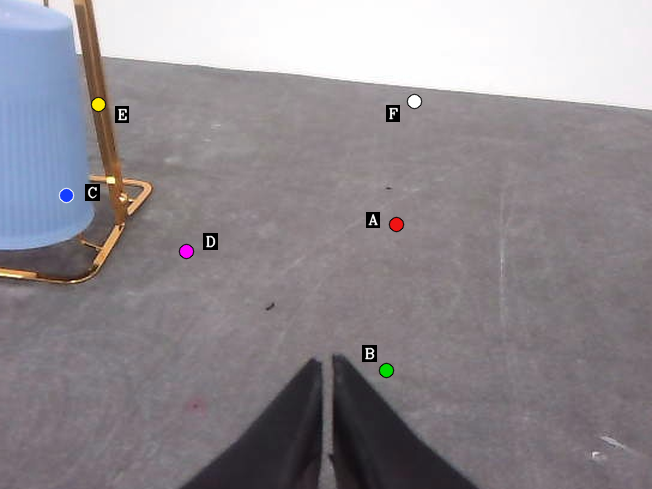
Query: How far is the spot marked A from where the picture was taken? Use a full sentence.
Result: The spot marked A appears at a camera distance of 0.405 meters.
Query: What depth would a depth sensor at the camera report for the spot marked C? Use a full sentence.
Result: The z-distance from the camera to the spot marked C is 0.281 meters.
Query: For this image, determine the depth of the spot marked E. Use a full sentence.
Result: The spot marked E sits 0.318 meters from the camera.
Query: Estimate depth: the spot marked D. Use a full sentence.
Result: The camera is separated from the spot marked D by 0.356 meters.
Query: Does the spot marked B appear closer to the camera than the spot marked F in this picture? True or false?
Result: True.
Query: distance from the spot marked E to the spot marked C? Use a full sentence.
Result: Measured point to point, the spot marked E and the spot marked C are 0.067 meters apart.
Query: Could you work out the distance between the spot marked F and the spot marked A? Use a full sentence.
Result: Between the spot marked F and the spot marked A, the distance is 0.295 meters.
